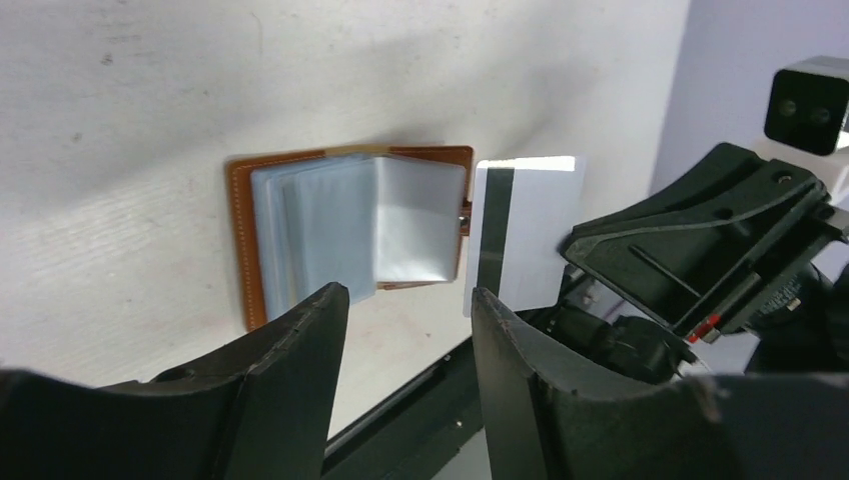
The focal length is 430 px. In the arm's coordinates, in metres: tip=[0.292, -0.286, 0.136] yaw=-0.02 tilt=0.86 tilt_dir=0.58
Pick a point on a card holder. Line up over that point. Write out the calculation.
Card holder: pixel (340, 210)
Spot straight below the gripper: (261, 208)
Error right in the picture: about 0.046 m
Error up in the picture: about -0.012 m
Picture right, in the arm's axes = (cos(yaw), sin(yaw)) = (cos(-0.02), sin(-0.02)) = (1.000, -0.020)
Picture up, in the arm's axes = (-sin(yaw), cos(yaw)) = (0.020, 1.000)
Move = error right * picture right + error up * picture up = 0.046 * (1.000, -0.020) + (-0.012) * (0.020, 1.000) = (0.046, -0.013) m
Goal = tip + move = (0.292, -0.286) + (0.046, -0.013) = (0.338, -0.299) m
Length of the move = sqrt(0.046^2 + (-0.013)^2) = 0.048 m
Lined up before moving (within 0.02 m)? 0.048 >= 0.02, so no
